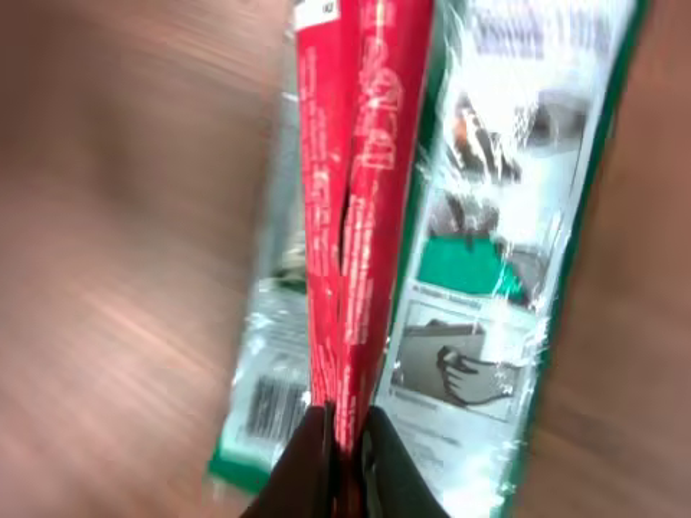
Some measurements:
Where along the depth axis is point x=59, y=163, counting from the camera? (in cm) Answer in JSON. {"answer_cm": 28.0}
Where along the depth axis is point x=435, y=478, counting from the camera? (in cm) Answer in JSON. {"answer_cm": 20.6}
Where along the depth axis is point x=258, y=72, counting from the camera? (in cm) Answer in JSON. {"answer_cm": 23.6}
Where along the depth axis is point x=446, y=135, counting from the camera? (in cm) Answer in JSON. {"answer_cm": 19.5}
